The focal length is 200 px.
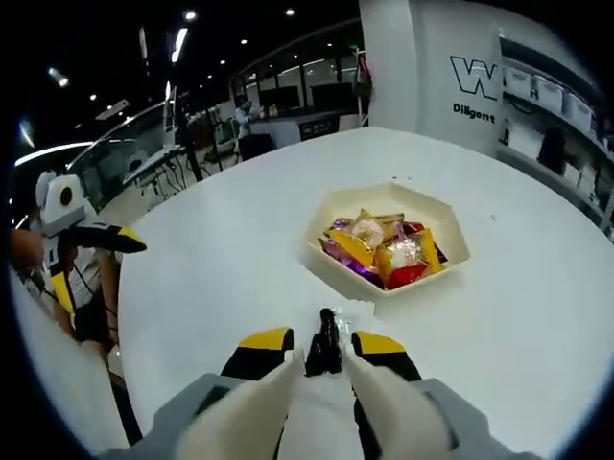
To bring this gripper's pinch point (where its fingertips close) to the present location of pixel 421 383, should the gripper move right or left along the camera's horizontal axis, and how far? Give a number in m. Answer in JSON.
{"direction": "right", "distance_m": 0.024}

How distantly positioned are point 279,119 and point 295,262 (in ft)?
7.50

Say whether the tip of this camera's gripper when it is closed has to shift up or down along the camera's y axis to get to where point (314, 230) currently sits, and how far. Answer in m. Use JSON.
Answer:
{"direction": "up", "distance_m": 0.066}

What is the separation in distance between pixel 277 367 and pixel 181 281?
25.0 cm

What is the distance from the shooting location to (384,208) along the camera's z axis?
31.5 centimetres

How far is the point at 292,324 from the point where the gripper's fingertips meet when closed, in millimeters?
74

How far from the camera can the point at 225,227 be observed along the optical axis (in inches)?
13.01

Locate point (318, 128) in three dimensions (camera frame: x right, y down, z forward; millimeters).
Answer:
(0, -1247, 2050)

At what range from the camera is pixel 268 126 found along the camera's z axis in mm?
2194

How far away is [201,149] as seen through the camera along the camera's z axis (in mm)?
3653

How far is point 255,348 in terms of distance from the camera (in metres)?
0.08

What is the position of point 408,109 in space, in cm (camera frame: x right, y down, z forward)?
(103.5, -148.8, 181.1)

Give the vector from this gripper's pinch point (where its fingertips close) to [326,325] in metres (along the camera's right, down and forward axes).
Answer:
(-0.004, 0.014, 0.024)

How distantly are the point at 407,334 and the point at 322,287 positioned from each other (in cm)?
10.3

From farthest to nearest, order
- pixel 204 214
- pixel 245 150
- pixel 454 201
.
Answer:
pixel 245 150
pixel 204 214
pixel 454 201

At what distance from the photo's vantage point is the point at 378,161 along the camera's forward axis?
50.7 centimetres

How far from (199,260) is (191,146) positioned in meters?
0.73

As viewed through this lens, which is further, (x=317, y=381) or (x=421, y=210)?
(x=421, y=210)

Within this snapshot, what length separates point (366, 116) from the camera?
223.4cm

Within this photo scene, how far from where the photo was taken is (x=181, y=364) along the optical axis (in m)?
0.15

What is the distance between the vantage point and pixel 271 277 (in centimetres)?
23.5

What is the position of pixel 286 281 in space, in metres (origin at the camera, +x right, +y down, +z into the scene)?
(-0.036, 0.049, 0.228)

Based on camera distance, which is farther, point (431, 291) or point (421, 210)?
point (421, 210)

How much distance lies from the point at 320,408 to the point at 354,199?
0.29 metres

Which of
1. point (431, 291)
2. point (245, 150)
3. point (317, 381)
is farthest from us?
point (245, 150)

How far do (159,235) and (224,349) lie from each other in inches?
13.04

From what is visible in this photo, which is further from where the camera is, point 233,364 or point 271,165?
point 271,165
